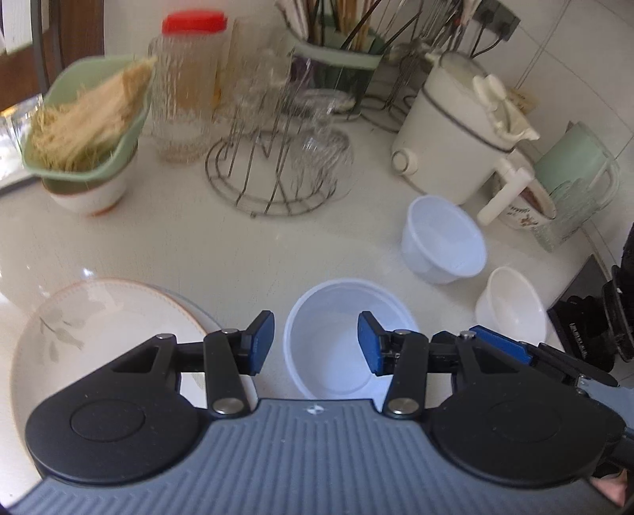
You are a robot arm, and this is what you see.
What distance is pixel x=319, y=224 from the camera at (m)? 0.343 m.
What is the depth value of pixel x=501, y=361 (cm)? 7.5 cm.
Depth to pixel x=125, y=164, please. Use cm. 23.1 cm.
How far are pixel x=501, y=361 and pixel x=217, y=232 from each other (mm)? 281 mm.
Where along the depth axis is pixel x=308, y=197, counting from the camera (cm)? 35.3 cm.
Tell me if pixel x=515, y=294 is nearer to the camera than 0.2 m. No.
